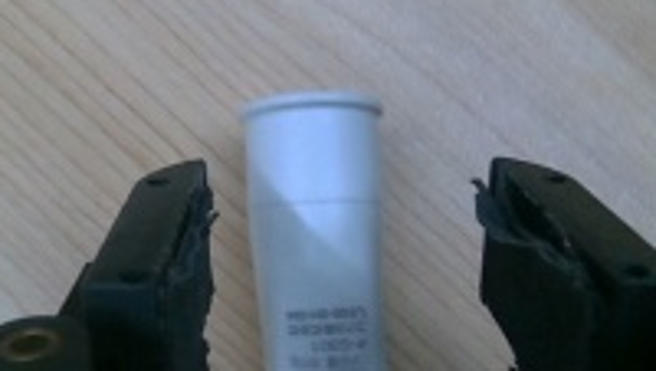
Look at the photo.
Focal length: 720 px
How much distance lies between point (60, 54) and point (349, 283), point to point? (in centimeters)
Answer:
The distance separating point (60, 54) and point (349, 283) is roughly 7.6 cm.
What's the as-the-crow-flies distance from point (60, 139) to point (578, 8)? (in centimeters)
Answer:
Point (578, 8) lies at a distance from point (60, 139) of about 11.2 cm.
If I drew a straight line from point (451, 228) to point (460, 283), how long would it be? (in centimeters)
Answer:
The distance from point (451, 228) to point (460, 283) is 1.1 cm.
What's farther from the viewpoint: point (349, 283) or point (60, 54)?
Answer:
Of point (349, 283) and point (60, 54), the more remote from the camera is point (60, 54).
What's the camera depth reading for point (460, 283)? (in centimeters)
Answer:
The camera depth at point (460, 283) is 14.3 cm.
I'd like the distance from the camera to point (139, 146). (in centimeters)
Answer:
As far as I can tell, point (139, 146) is 14.1 cm from the camera.
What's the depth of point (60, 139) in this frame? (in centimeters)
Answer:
From where the picture was taken, point (60, 139) is about 14.0 cm away.
